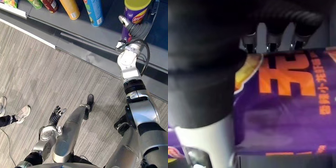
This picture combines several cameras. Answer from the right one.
Input: Tell me the distance between the camera and the purple can at 311,107. Give it in cm.
Output: 7.7 cm
Input: what is distance between point 318,109 and the purple can at 311,107
Give it in cm.
Output: 0.4 cm
Input: how far point 242,78 from point 295,16
Give it in cm.
Output: 4.9 cm
Input: How much distance separates the camera from point 255,76? Give it in cm.
Output: 8.2 cm
Input: Could you tell me how far apart point 328,53 and point 255,76 really are? Give it in cm.
Output: 5.0 cm
Input: Point 242,78 is how far from the camera? Give it in cm.
Output: 8.1 cm
Input: How distant is point 332,75 from point 292,116? Give it in cm.
Output: 3.3 cm
Input: Camera distance of point 318,109? Give it in cm.
Output: 7.7 cm
